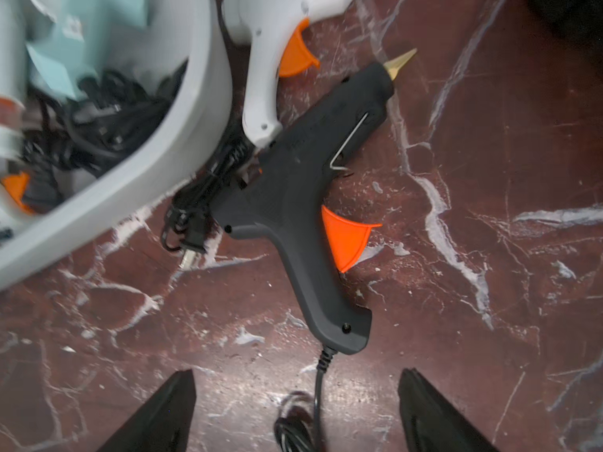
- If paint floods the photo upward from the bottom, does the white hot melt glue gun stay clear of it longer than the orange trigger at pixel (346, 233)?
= yes
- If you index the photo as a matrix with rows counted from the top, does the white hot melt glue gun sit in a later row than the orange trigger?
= no
